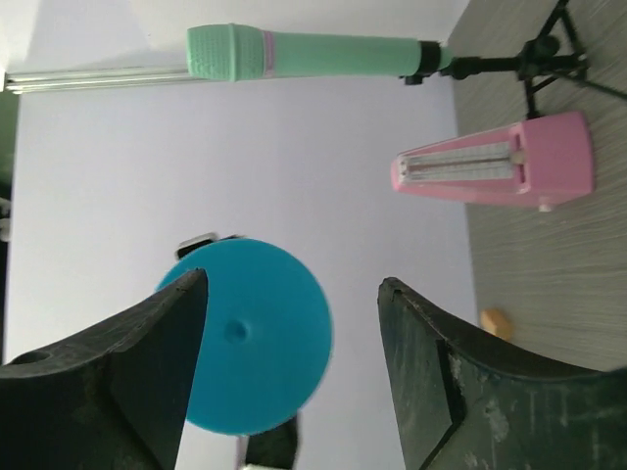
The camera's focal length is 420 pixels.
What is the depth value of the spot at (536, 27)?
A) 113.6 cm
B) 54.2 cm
B
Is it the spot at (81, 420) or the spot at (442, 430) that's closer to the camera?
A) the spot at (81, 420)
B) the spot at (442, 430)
A
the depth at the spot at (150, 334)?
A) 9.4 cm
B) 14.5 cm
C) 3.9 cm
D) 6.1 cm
A
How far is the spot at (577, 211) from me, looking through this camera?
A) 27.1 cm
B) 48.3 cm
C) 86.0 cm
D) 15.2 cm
B
